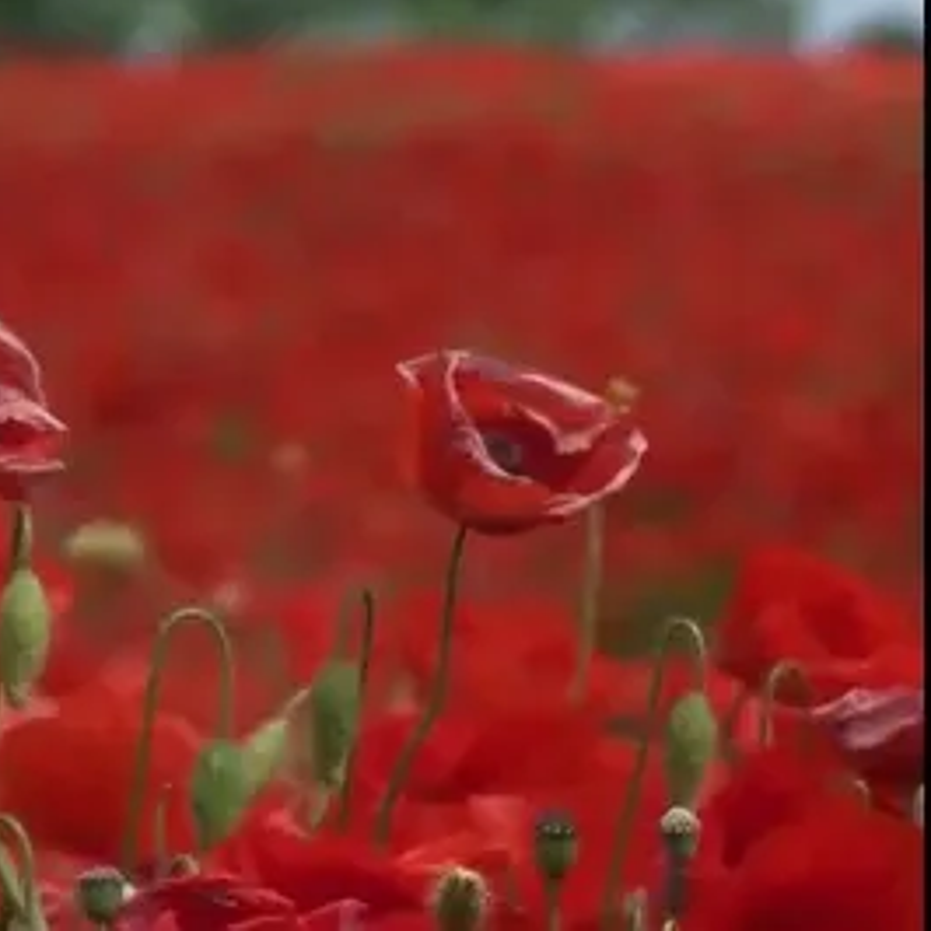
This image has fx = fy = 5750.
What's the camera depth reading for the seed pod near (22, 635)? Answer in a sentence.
From where the picture was taken, the seed pod near (22, 635) is about 4.1 ft away.
